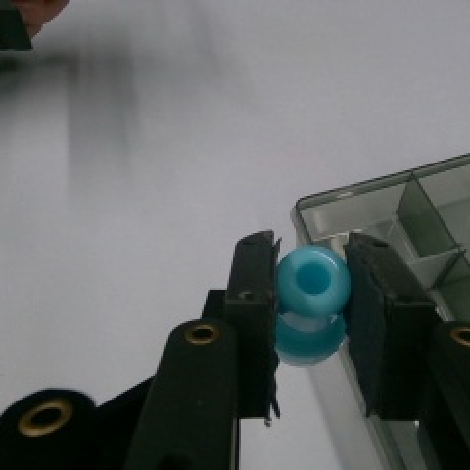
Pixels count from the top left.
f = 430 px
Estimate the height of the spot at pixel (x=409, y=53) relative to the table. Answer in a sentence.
Measured up from the table, the spot at pixel (x=409, y=53) is at 0.0 cm.
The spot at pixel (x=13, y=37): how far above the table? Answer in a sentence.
Relative to the table, the height of the spot at pixel (x=13, y=37) is 10.1 cm.
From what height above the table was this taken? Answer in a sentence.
The lens's height over the table is 21.5 cm.
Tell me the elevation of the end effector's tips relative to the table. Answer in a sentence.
To bring its tips level with the table, the hand must descend 11.6 cm.
